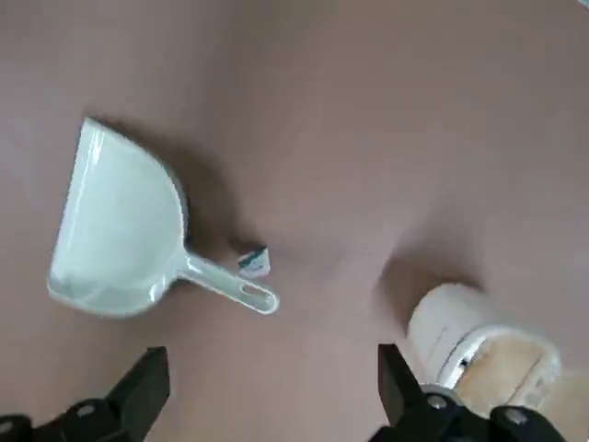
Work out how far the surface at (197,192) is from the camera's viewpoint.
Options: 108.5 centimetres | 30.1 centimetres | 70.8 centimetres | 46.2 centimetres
46.2 centimetres
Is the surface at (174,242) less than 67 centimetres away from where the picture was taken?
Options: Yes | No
Yes
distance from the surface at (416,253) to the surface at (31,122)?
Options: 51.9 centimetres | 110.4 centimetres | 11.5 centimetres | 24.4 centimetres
51.9 centimetres
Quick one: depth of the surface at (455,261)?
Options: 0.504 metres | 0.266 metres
0.504 metres
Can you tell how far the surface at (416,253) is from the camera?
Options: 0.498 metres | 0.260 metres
0.498 metres
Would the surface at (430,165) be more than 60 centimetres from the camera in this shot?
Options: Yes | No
No
